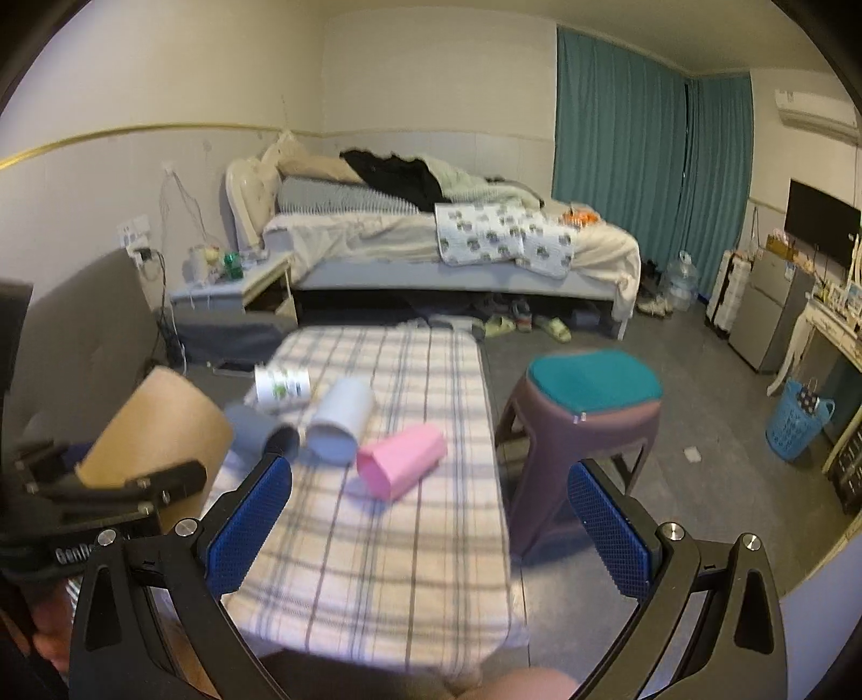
**Which lies at the greater depth: the grey cup at pixel (264, 431) or the printed white cup at pixel (283, 384)?**
the printed white cup

**How far is the bed at pixel (431, 242) from where the picture was taken?**
58.6 inches

**Figure out the length of the pink cup at pixel (401, 460).**
4.3 inches

**Work out how far the pink cup at pixel (401, 460) is from the camera's viewpoint.**
13.4 inches

**Nearer to camera: the bedside table at pixel (232, 291), or the teal seat at pixel (592, 398)?**
the teal seat

